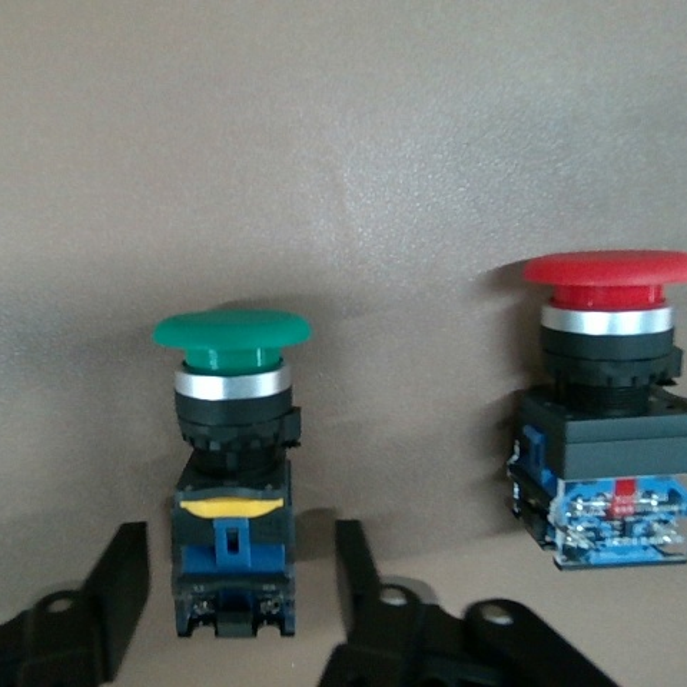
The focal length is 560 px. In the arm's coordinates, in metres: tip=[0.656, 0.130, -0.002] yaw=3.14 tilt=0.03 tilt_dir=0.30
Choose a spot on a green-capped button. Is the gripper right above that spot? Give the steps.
Green-capped button: at (232, 428)
Spot straight below the gripper: (240, 547)
Offset right in the picture: about 0.002 m
Offset up in the picture: about 0.044 m
Picture right, in the arm's axes = (cos(yaw), sin(yaw)) = (cos(3.14), sin(3.14)) = (-1.000, 0.002)
Picture up, in the arm's axes = (-sin(yaw), cos(yaw)) = (-0.002, -1.000)
Move = offset right * picture right + offset up * picture up = 0.002 * (-1.000, 0.002) + 0.044 * (-0.002, -1.000) = (-0.002, -0.044) m
Goal = tip + move = (0.656, 0.130) + (-0.002, -0.044) = (0.654, 0.086) m
Distance to move = sqrt((-0.002)^2 + (-0.044)^2) = 0.044 m
Lined up (within 0.02 m)? 0.044 >= 0.02, so no
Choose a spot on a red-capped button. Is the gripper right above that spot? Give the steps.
Red-capped button: at (610, 401)
Spot straight below the gripper: (240, 547)
Offset right in the picture: about 0.094 m
Offset up in the picture: about 0.048 m
Picture right, in the arm's axes = (cos(yaw), sin(yaw)) = (cos(3.14), sin(3.14)) = (-1.000, 0.002)
Picture up, in the arm's axes = (-sin(yaw), cos(yaw)) = (-0.002, -1.000)
Move = offset right * picture right + offset up * picture up = 0.094 * (-1.000, 0.002) + 0.048 * (-0.002, -1.000) = (-0.094, -0.048) m
Goal = tip + move = (0.656, 0.130) + (-0.094, -0.048) = (0.562, 0.082) m
Distance to move = sqrt((-0.094)^2 + (-0.048)^2) = 0.106 m
Lined up (within 0.02 m)? 0.106 >= 0.02, so no
